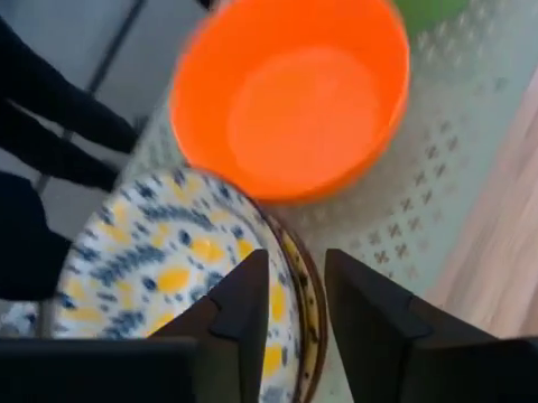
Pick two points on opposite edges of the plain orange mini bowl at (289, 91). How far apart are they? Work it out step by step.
Physical size ≈ 11.7 cm
Opposite edges: (170, 100), (405, 100)
Size in pixels = 405 - 170 = 235 px
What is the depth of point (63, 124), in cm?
106.2
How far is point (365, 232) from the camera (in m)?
0.201
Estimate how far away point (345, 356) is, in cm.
8.8
